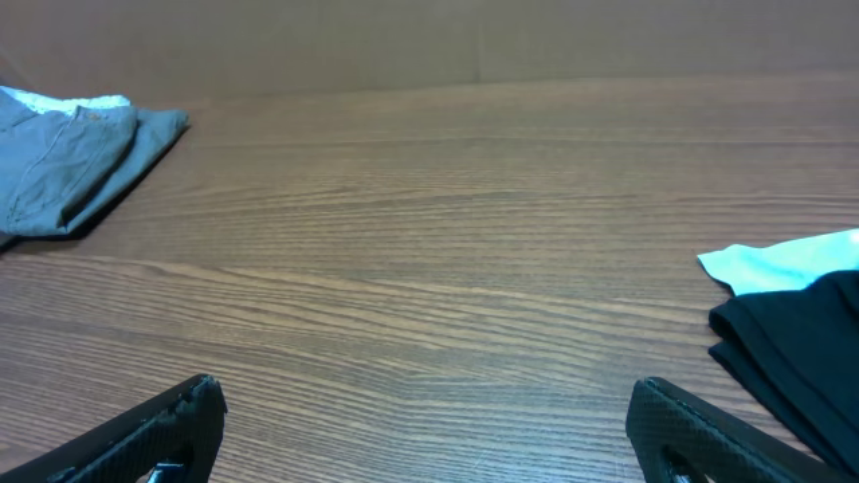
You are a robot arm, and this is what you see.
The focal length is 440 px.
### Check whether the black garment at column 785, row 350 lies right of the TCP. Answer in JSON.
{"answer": true}

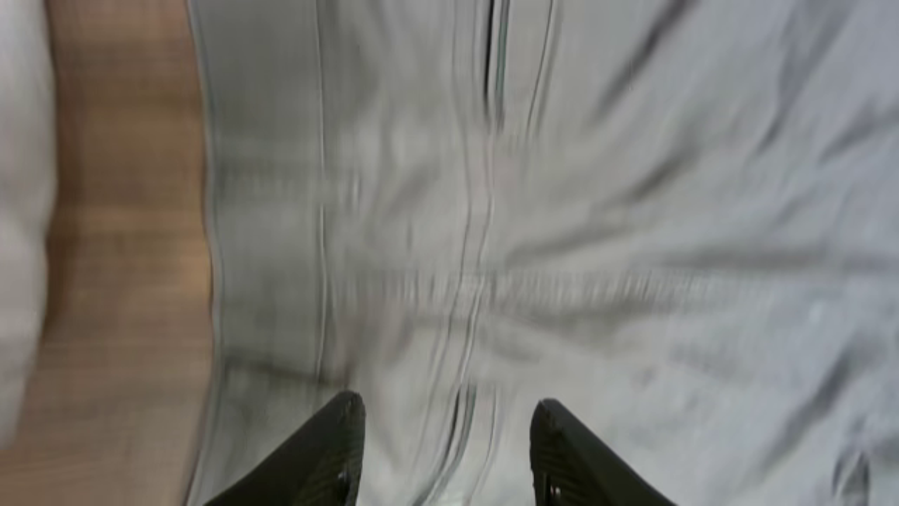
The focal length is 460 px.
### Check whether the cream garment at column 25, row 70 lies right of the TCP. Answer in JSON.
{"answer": false}

